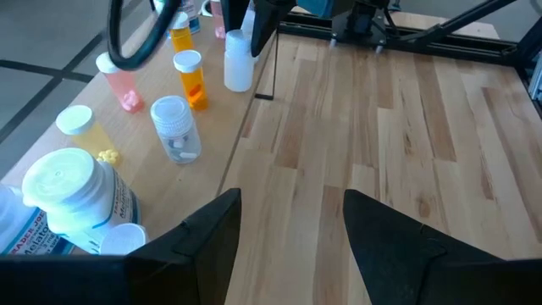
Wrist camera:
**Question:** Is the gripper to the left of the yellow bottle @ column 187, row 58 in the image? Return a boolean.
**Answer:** False

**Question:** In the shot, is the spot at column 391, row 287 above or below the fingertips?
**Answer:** Below

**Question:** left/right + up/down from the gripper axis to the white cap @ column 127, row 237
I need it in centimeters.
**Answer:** Left by 9.9cm / down by 4.9cm

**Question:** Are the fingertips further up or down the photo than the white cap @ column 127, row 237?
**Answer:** Up

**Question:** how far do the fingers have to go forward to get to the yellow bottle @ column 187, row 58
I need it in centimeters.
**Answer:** 19.2cm

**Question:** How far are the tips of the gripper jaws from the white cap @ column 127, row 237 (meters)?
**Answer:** 0.118m

